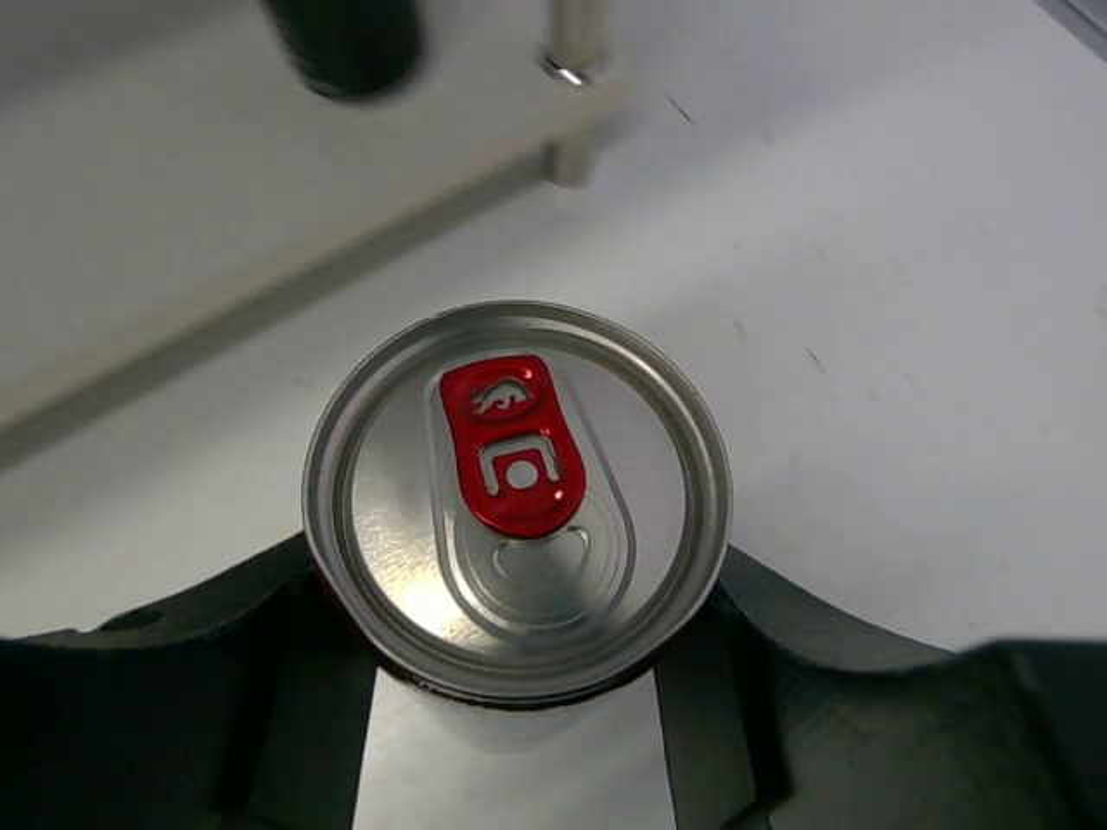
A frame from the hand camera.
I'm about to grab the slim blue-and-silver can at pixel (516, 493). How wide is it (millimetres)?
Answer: 51 mm.
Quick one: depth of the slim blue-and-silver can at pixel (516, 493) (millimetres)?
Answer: 76 mm.
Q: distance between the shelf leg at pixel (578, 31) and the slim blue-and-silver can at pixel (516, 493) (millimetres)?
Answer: 248 mm.
